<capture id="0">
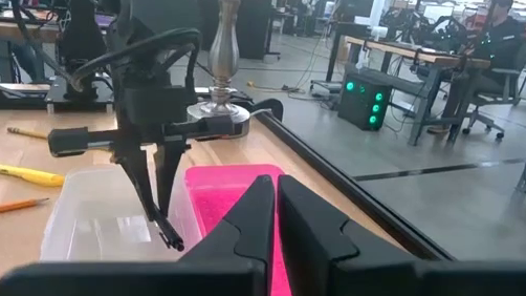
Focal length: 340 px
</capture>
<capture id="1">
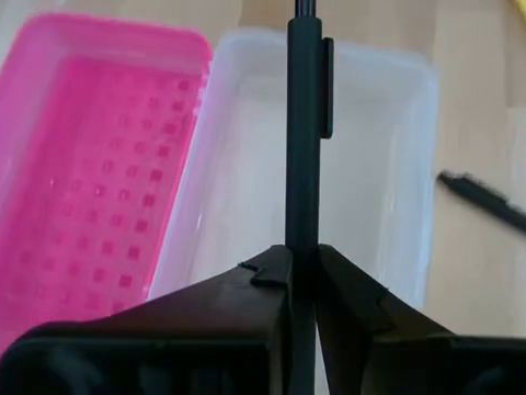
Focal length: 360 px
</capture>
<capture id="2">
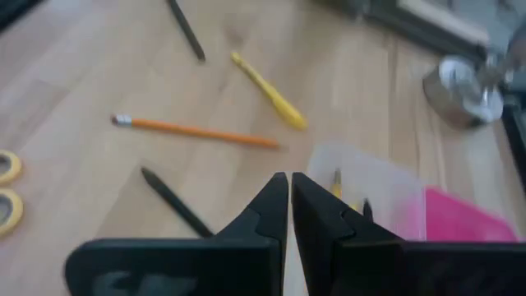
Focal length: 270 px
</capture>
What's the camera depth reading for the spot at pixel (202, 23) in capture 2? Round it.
About 0.4 meters.
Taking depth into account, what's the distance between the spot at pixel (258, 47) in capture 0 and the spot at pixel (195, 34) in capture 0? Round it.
About 5.0 meters.
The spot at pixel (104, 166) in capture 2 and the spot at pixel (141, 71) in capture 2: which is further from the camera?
The spot at pixel (141, 71) in capture 2.
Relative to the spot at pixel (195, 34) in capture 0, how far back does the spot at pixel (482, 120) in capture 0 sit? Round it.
About 3.4 meters.
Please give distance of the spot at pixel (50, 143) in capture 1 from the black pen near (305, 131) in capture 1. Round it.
About 0.2 meters.
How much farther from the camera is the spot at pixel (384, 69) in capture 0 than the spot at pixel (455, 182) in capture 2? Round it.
3.3 meters.
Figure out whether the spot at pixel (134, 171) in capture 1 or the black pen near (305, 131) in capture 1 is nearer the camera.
The black pen near (305, 131) in capture 1.
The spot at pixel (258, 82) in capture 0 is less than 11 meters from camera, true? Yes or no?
Yes.
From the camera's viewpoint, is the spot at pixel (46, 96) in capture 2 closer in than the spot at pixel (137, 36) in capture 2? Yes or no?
Yes.
